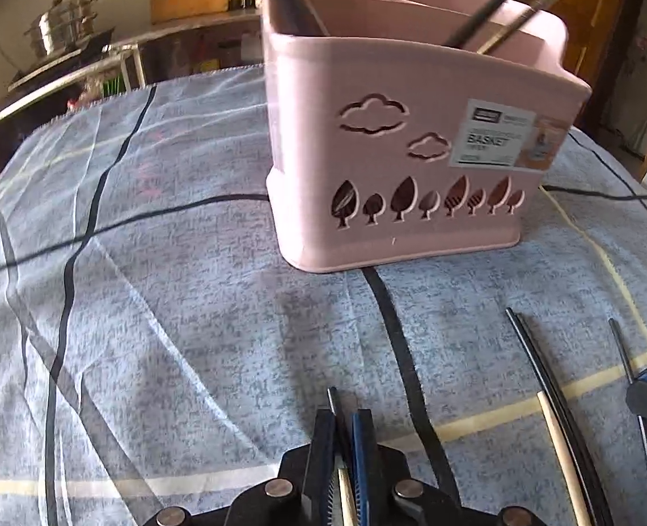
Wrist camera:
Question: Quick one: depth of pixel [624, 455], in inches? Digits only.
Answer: 3.9

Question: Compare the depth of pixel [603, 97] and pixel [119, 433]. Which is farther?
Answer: pixel [603, 97]

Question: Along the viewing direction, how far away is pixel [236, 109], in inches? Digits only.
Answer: 11.8

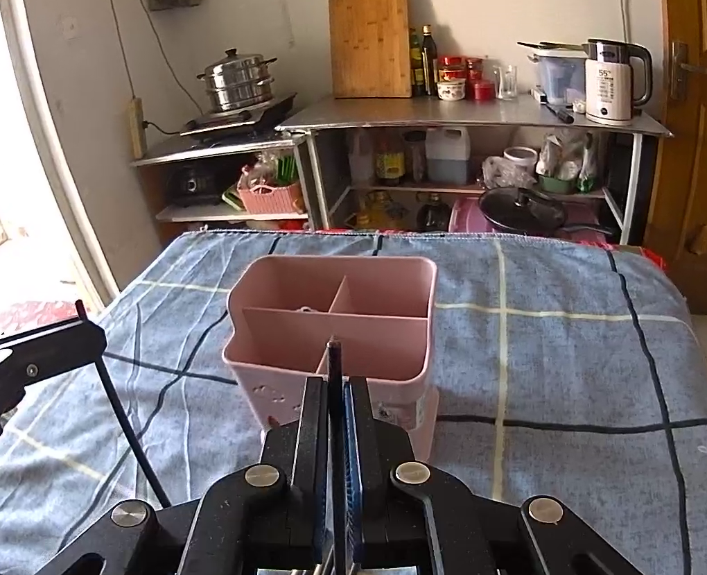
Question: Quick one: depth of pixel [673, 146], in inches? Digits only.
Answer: 39.7

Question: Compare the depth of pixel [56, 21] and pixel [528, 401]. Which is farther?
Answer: pixel [56, 21]

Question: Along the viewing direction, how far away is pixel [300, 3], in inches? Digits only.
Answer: 55.5

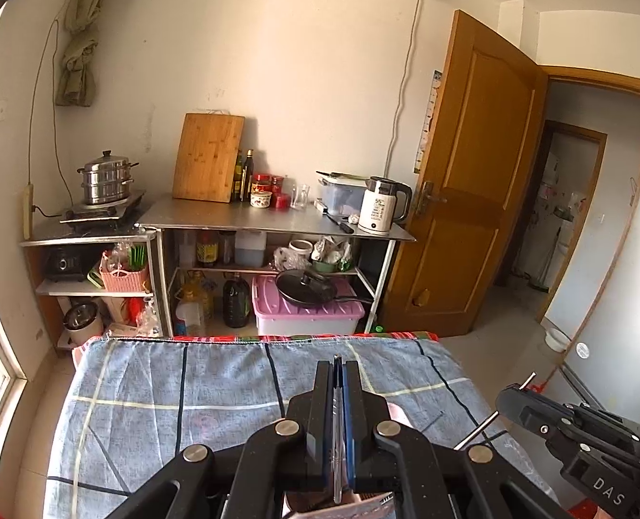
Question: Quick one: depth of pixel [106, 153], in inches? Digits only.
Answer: 39.2

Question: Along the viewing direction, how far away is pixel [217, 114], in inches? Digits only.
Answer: 51.6

